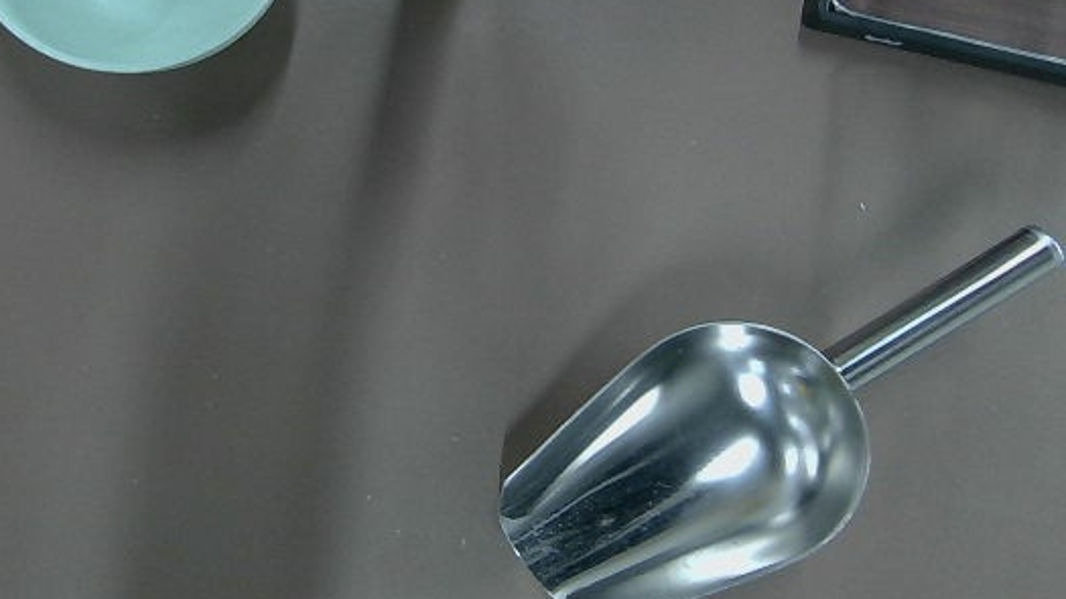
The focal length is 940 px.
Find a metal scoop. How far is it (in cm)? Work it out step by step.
Position in the image: (711, 466)
Endpoints: (757, 325), (838, 531)
Size in the image = sqrt((838 - 757)**2 + (531 - 325)**2) = 221 px
Physical size ~ 8.2 cm
Distance = focal length * physical size / size in the image = 940 * 8.2 / 221 = 34.9 cm
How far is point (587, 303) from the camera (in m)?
0.41
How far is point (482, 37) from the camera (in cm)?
41.7
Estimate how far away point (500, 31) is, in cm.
41.8
